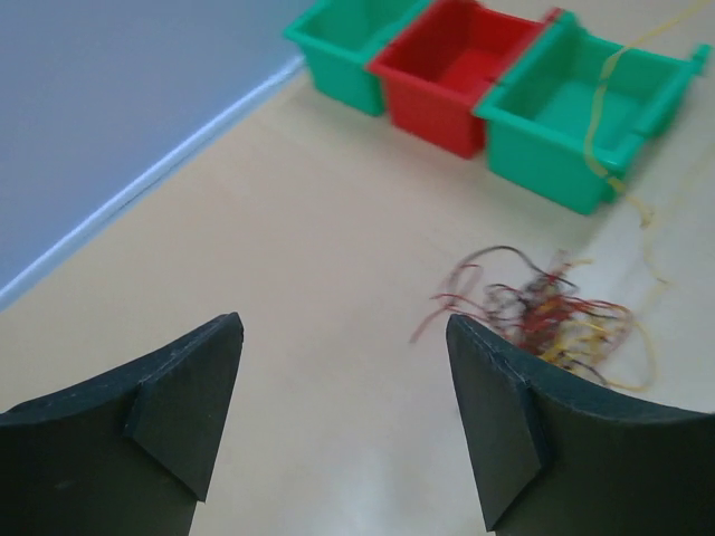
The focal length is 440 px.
Pixel (573, 495) from pixel (171, 112), distance in centimetres? Answer in JSON. -> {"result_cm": 55.4}
Camera-to-pixel (247, 66) range in centimetres? Answer in JSON. -> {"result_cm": 53.6}
Could you check which is nearer to the camera, pixel (397, 441) or pixel (499, 431)? Answer in JSON. -> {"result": "pixel (499, 431)"}
Give me the range from the camera to pixel (573, 495). (Unit: centimetres) Answer in JSON. -> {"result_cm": 6.6}
Along the viewing direction, how far away is pixel (610, 360) in centimetres? Answer in JSON. -> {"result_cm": 31.3}
Please tell me the depth of pixel (164, 273) as seen from the camera. (Unit: centimetres) Answer in JSON. -> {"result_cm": 44.1}
Please tell me the depth of pixel (171, 112) as seen from the camera. (Unit: centimetres) Answer in JSON. -> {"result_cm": 50.6}
What distance is there between pixel (610, 360) and pixel (247, 66) in centimetres? Answer in JSON. -> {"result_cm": 50.4}
